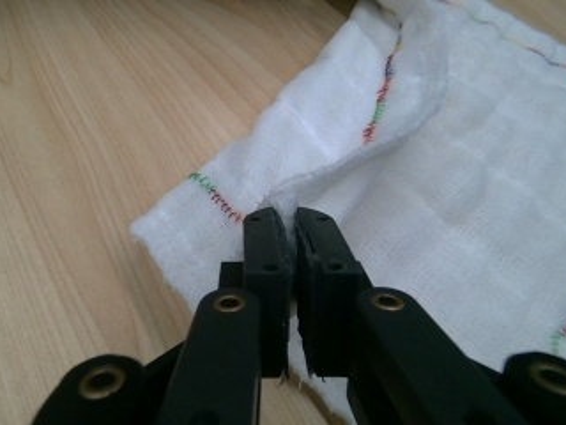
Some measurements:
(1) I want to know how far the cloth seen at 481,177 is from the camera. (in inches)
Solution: I'd estimate 7.4 inches.
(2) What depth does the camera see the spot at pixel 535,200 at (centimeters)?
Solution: Somewhere near 18.9 centimeters.
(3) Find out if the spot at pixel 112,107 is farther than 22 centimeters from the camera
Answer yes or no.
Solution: no
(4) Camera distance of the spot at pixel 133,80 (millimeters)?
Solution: I'd say 179 millimeters.
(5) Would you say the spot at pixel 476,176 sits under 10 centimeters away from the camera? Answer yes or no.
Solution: no
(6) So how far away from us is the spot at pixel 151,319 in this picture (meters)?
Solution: Roughly 0.128 meters.
